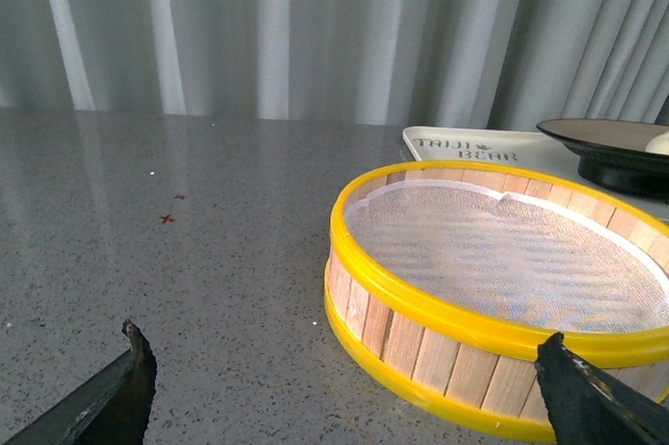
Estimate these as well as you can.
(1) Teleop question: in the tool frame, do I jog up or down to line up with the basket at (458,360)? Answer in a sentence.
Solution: It's down in the gripper's frame.
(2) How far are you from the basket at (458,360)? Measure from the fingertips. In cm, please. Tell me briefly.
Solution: 13.4 centimetres in a straight line.
